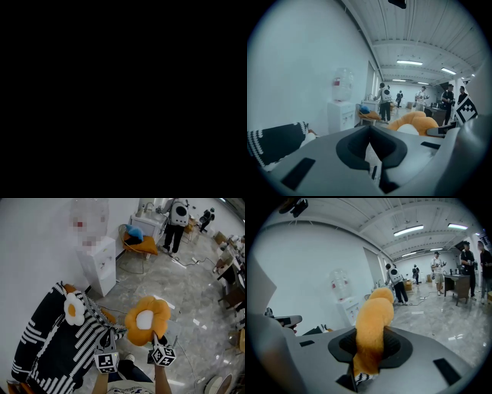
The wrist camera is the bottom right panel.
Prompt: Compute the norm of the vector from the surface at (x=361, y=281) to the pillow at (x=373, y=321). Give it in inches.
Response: 59.5 inches

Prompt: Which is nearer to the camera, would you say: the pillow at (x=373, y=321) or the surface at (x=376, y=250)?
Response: The pillow at (x=373, y=321)

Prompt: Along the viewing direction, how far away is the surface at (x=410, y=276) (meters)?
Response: 4.479 meters

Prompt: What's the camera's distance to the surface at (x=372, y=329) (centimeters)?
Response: 8.1 centimeters

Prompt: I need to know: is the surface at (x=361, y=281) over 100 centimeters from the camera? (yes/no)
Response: Yes

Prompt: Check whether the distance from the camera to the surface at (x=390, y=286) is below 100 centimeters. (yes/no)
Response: No

